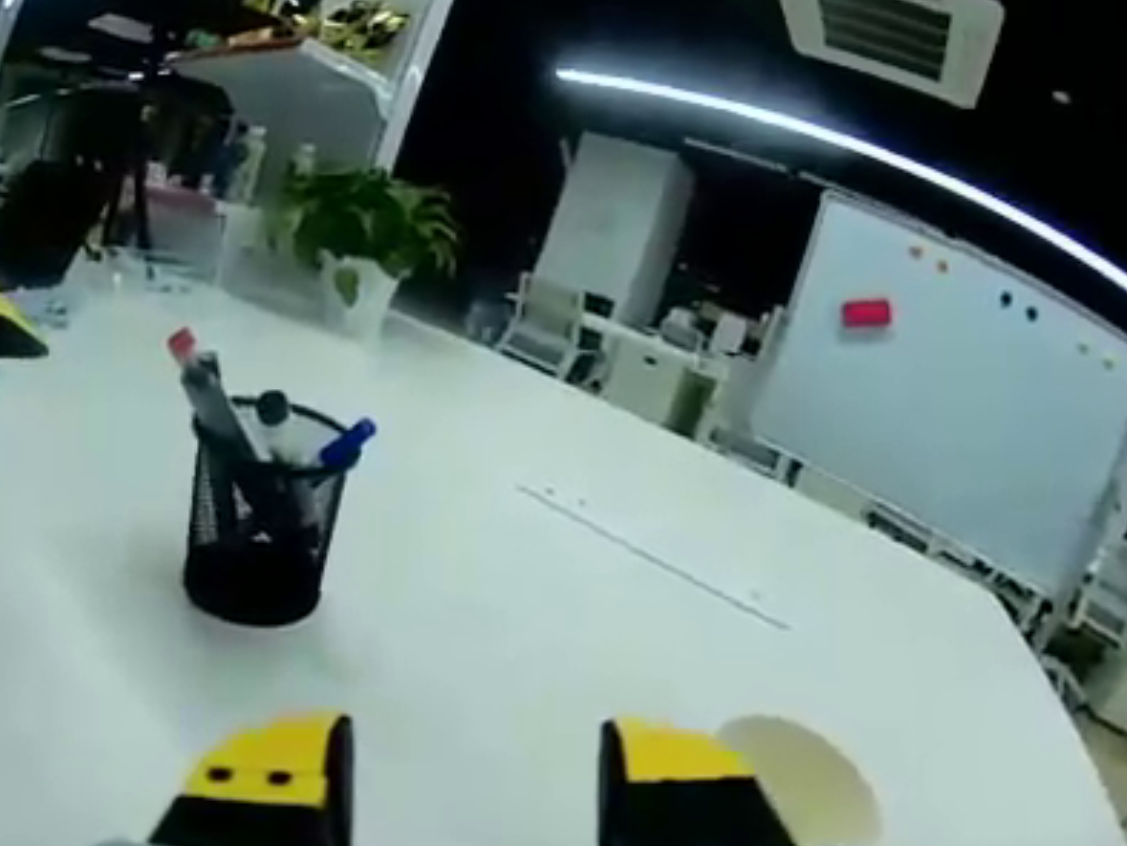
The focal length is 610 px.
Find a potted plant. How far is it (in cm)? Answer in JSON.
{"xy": [362, 227], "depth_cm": 96.7}
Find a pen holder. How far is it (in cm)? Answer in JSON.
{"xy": [262, 517], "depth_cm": 27.3}
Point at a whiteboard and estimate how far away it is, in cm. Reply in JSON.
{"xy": [982, 414], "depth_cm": 93.6}
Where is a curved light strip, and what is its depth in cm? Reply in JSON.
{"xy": [566, 73], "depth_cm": 403.3}
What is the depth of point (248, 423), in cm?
25.6
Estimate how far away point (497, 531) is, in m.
0.502
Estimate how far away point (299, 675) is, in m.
0.271
